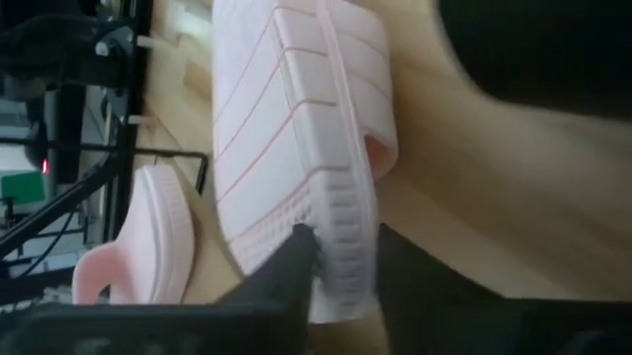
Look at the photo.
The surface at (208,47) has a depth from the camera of 30 centimetres.
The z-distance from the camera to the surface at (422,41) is 15 centimetres.
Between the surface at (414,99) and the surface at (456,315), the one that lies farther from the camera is the surface at (414,99).
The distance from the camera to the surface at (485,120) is 13 centimetres.
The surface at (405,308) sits 7 centimetres from the camera.
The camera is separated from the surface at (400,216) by 16 centimetres.
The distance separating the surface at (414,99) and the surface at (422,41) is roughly 3 centimetres.
